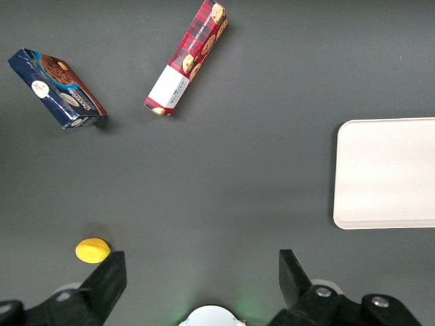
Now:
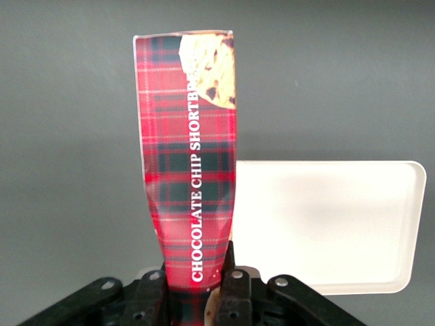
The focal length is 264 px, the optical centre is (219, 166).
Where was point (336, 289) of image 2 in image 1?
[422, 223]
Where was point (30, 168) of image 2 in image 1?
[192, 126]
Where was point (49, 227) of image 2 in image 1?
[201, 171]
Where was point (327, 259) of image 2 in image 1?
[417, 198]
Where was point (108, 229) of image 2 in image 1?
[244, 173]
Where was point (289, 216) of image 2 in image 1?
[387, 162]
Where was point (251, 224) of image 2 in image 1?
[356, 168]
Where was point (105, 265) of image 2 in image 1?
[240, 201]
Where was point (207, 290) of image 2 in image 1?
moved
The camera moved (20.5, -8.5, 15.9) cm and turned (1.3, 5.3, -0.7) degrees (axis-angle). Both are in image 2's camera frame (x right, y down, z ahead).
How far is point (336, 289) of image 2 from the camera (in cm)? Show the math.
Match in image 1: (422, 223)
Lens distortion: small
With the camera's turn undone = (422, 223) rotated by (-1.3, -5.3, 0.7) degrees = (386, 228)
Parallax in y = 228 - 289 = -61 px
Pixels from centre = 228 - 166 = 62 px
Depth = (focal length * move down - pixels from centre * move ahead) / parallax = (264 * (-8.5) - 62 * 15.9) / (-61) = (-2244 - 985.8) / (-61) = -3229.8 / (-61) = 52.9 cm
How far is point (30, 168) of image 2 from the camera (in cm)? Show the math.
Match in image 1: (192, 126)
Lens distortion: small
With the camera's turn undone = (192, 126) rotated by (-1.3, -5.3, 0.7) degrees = (168, 131)
Parallax in x = 168 - 30 = 138 px
Pixels from centre = 168 - 219 = -51 px
Depth = (focal length * move right - pixels from centre * move ahead) / parallax = (264 * 20.5 - (-51) * 15.9) / 138 = (5412 - (-810.9)) / 138 = 6222.9 / 138 = 45.1 cm
